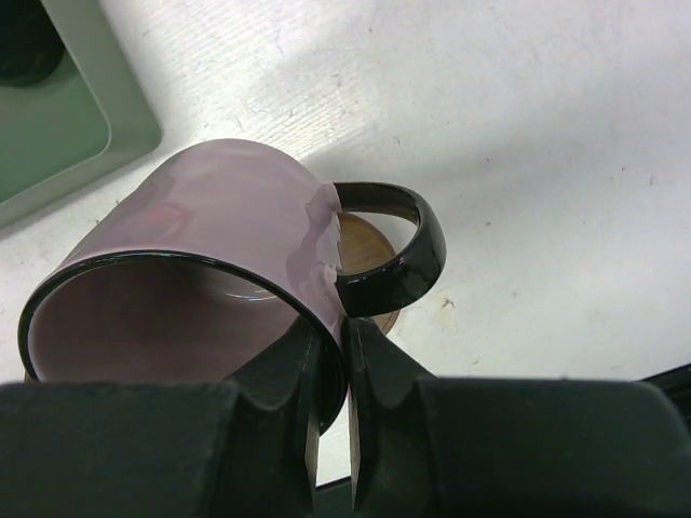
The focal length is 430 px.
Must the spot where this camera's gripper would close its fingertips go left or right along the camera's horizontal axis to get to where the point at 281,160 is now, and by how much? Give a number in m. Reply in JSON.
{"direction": "left", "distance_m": 0.019}

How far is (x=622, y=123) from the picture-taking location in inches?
10.03

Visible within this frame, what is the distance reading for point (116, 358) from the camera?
0.458 ft

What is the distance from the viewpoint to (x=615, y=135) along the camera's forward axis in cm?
25.7

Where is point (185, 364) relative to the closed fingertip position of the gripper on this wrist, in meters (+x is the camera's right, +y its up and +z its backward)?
(-0.056, -0.021, -0.008)

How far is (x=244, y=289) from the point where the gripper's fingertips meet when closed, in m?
0.060

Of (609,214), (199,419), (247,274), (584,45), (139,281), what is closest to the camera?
(199,419)

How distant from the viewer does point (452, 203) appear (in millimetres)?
279

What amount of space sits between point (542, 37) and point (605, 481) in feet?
0.927

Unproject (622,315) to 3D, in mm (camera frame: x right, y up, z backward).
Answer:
(188, -39, -283)

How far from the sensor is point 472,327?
29.8 cm

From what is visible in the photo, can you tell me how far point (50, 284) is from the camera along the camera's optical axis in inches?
4.06

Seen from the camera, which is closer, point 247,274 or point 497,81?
point 247,274

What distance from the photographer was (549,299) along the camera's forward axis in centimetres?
28.7

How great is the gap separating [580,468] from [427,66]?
0.269m

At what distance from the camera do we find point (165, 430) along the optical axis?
0.031 meters

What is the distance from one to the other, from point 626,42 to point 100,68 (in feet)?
1.006

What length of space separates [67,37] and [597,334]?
14.59 inches

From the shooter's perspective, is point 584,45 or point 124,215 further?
point 584,45

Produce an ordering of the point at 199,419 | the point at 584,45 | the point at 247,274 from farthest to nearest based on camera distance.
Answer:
1. the point at 584,45
2. the point at 247,274
3. the point at 199,419

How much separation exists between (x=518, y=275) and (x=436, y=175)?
8.8 centimetres

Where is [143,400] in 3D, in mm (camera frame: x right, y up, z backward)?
(-15, -11, -32)

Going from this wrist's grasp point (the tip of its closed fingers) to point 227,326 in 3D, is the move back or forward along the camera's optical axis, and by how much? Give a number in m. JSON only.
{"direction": "forward", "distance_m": 0.029}

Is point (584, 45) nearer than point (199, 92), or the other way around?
point (584, 45)

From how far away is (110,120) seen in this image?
0.765ft

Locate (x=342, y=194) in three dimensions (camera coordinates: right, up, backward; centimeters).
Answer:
(0.0, 2.5, -16.7)

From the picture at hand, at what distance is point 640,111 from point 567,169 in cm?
5.2
